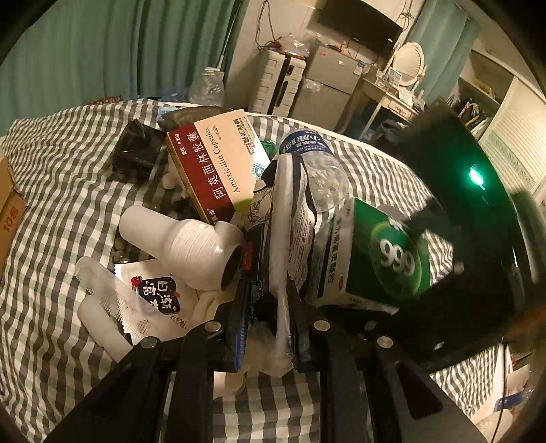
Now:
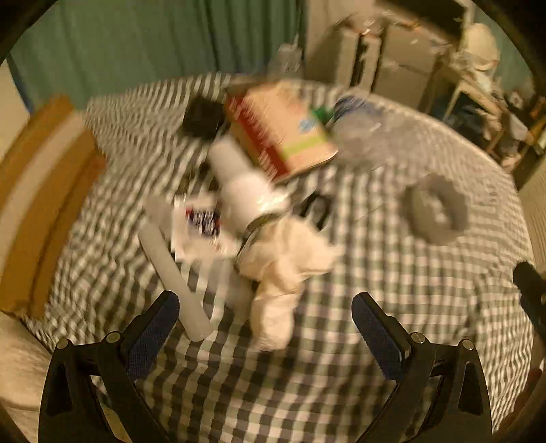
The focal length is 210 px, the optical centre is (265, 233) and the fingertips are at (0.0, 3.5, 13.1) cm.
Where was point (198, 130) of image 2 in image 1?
[127, 167]
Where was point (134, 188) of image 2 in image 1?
[59, 245]
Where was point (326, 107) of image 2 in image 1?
[271, 139]
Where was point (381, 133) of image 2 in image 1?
[334, 168]
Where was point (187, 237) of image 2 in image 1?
[141, 313]
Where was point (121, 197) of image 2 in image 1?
[46, 257]
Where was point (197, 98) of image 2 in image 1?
[128, 130]
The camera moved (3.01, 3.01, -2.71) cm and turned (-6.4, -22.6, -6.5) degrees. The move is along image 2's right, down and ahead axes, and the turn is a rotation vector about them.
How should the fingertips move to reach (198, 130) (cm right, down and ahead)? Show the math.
Same point in image 1: (127, 167)
Lens distortion: too large to triangulate
Estimated depth ~ 23.0 cm
Right of the camera ~ -8.4 cm
Down from the camera ~ -12.9 cm
From the fingertips = (right, down, depth) - fingertips = (-8.4, -12.9, 23.0) - (0.0, 3.5, 13.1) = (-8.4, -16.4, 9.9) cm
Between the fingers? no
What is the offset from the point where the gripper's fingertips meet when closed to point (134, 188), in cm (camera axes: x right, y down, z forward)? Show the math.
Same point in image 1: (59, 245)
Lens distortion: too large to triangulate
Estimated depth ~ 21.2 cm
Right of the camera ~ -15.7 cm
Down from the camera ~ -5.4 cm
From the fingertips = (right, down, depth) - fingertips = (-15.7, -5.4, 21.2) - (0.0, 3.5, 13.1) = (-15.7, -8.9, 8.1) cm
Between the fingers? no
